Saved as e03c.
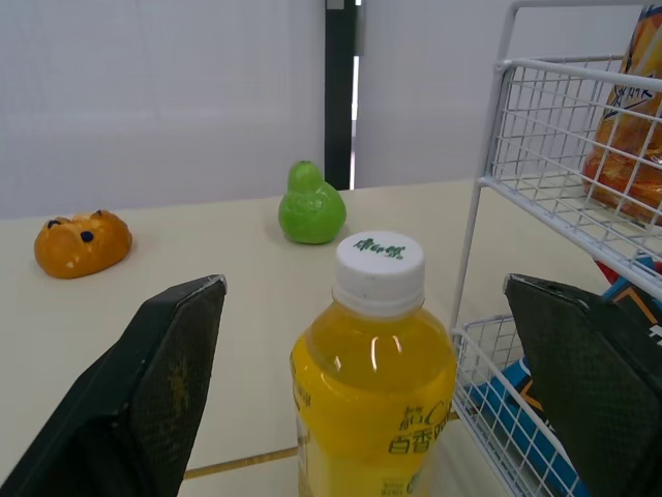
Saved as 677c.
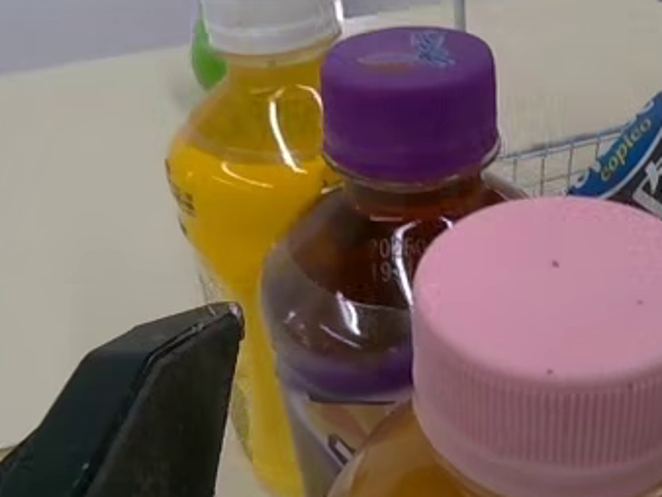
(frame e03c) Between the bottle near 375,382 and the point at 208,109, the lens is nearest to the bottle near 375,382.
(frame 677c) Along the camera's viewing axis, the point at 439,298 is 7.1 centimeters out.
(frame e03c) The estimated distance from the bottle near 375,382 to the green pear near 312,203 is 31.3 centimeters.
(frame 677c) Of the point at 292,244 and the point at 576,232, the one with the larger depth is the point at 292,244.
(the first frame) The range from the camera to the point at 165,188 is 64.1 centimeters.
